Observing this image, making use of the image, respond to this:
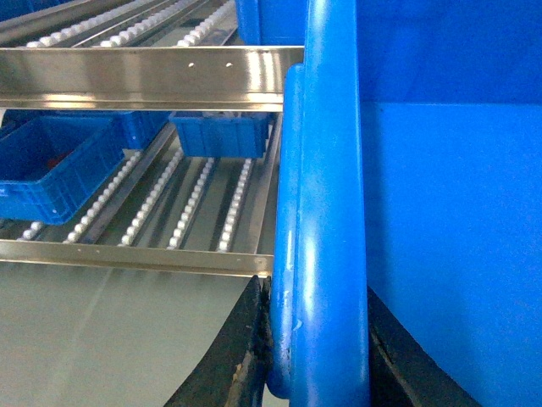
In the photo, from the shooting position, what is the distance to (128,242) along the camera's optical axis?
100.0 centimetres

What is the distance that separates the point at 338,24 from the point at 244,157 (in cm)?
122.1

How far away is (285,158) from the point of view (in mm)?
92

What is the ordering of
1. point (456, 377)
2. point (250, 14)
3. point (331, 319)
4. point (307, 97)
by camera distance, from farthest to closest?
1. point (250, 14)
2. point (456, 377)
3. point (307, 97)
4. point (331, 319)

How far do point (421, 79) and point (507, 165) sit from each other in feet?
0.313

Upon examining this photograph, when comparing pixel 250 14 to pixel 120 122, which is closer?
pixel 250 14

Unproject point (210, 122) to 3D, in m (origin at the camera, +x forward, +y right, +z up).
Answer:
(1.158, -0.235, 0.304)

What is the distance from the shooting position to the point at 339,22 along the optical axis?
0.360ft

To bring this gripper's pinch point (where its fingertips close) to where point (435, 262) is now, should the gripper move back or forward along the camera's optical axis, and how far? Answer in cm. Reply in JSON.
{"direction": "forward", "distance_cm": 14.0}

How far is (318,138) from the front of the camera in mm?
89

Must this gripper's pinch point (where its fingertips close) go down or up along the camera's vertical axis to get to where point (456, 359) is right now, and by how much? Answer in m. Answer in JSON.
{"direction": "down", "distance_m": 0.069}

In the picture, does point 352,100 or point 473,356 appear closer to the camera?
point 352,100

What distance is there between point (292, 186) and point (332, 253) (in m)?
0.020

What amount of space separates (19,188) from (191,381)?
113.7 centimetres

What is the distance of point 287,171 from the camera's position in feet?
0.292

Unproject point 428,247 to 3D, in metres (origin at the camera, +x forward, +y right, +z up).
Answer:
(0.244, 0.106, -0.025)

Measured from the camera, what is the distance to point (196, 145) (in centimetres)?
122.5

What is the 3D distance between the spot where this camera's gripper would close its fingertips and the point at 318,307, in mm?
27

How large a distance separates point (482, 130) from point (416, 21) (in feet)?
0.375

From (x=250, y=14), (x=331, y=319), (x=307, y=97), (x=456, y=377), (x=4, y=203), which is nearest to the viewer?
(x=331, y=319)

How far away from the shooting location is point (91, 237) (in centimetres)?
97.4

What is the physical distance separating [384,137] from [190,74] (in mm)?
431

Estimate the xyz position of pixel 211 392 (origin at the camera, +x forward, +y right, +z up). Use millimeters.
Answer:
(62, -12, -33)

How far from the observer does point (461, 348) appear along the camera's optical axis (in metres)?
0.216

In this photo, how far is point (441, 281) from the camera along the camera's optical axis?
234mm

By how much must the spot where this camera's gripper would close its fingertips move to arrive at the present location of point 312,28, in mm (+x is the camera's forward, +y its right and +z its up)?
(10, 2, 82)

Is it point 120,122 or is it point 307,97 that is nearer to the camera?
point 307,97
